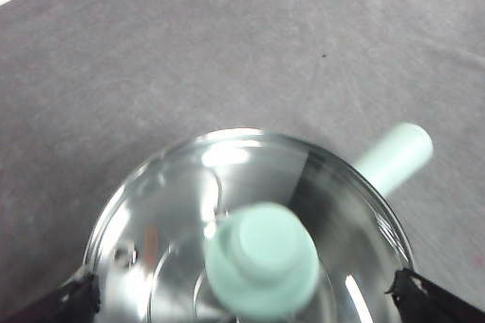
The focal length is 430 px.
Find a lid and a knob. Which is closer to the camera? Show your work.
Lid: at (163, 238), depth ≈ 22.4 cm
Knob: at (262, 258), depth ≈ 16.4 cm
Compare the depths: 16.4 < 22.4
Answer: knob
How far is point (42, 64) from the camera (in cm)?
43.1
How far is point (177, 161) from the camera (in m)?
0.23
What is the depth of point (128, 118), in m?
0.41
